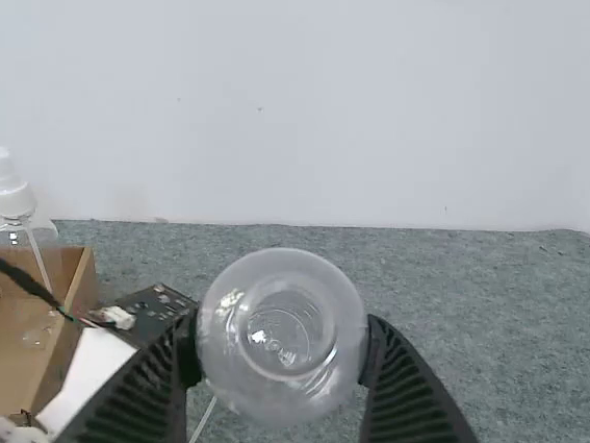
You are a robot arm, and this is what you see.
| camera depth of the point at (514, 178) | 55 centimeters |
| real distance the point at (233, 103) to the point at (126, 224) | 18 centimeters |
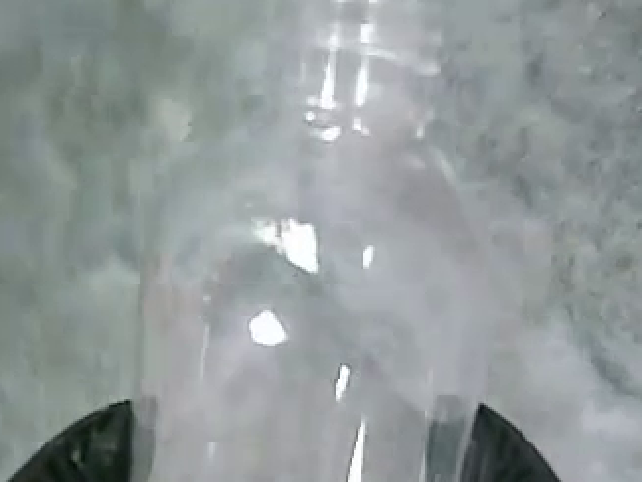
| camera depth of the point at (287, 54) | 16 centimeters |
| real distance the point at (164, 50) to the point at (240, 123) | 2 centimeters |
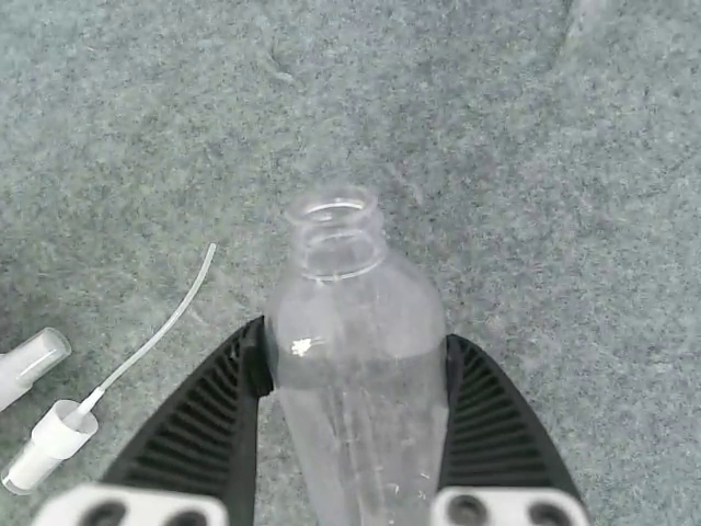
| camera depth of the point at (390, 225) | 27 centimeters |
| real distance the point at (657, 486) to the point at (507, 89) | 22 centimeters |
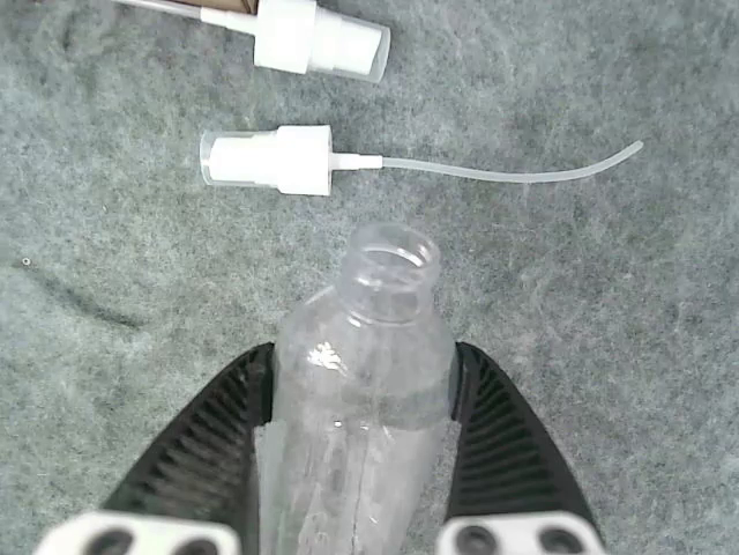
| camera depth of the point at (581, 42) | 19 centimeters |
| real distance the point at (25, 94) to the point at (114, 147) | 3 centimeters |
